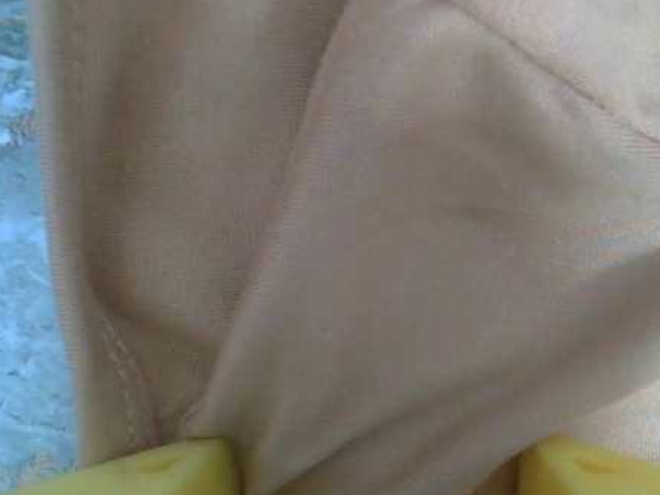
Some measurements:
> how far forward must the claw go to be level with the fabric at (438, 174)
Estimated 0.010 m.
> Using the camera on the wrist, should the hand be nudged up or down to point right at the fabric?
Shift up, then it points at the fabric.
> Give the lateral move that would center the gripper on the fabric.
Roughly 0.009 m right for the fabric.
